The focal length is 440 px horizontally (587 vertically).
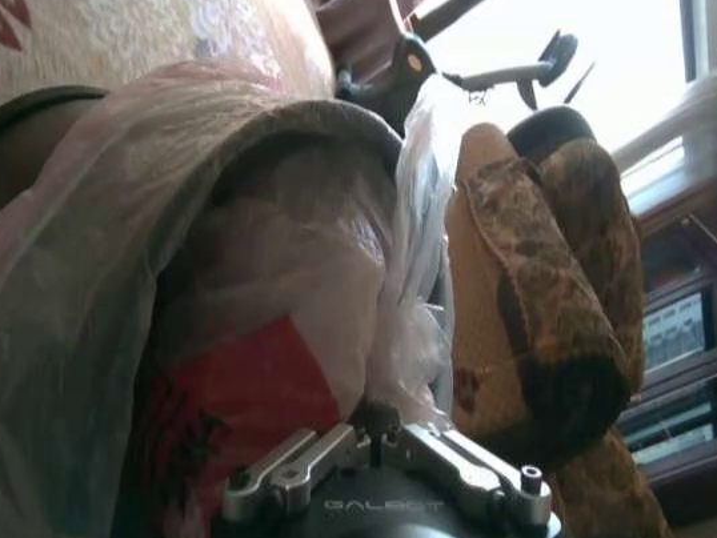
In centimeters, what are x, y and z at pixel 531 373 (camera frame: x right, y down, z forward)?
(37.5, 17.1, 95.0)

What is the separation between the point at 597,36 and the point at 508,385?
305.5 cm

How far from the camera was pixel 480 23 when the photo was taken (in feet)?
10.551

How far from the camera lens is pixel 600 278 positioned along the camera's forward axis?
5.025 ft

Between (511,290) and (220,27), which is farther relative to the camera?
(220,27)

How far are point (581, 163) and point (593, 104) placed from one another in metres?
2.451

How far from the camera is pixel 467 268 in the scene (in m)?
1.244

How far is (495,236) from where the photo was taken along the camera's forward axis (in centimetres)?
114.7

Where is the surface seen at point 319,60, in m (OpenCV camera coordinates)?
(-0.199, -0.781, 2.164)

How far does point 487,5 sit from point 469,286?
8.267ft

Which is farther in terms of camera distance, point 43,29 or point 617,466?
point 617,466

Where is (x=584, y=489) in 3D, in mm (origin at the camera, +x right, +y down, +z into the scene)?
(764, 561, 1473)

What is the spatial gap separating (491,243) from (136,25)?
888 mm

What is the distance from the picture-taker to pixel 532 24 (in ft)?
10.580

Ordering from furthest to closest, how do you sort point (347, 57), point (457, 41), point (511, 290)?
point (457, 41) → point (347, 57) → point (511, 290)

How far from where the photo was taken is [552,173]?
56.42 inches

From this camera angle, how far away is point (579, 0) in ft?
10.488

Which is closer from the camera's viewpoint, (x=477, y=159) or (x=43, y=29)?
(x=43, y=29)

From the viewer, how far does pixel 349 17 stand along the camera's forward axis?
8.295 feet

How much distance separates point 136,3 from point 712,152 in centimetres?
411.5

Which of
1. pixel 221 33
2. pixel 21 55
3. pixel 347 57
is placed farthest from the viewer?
pixel 347 57

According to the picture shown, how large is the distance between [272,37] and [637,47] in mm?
3063

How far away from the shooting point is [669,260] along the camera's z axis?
353.8 cm
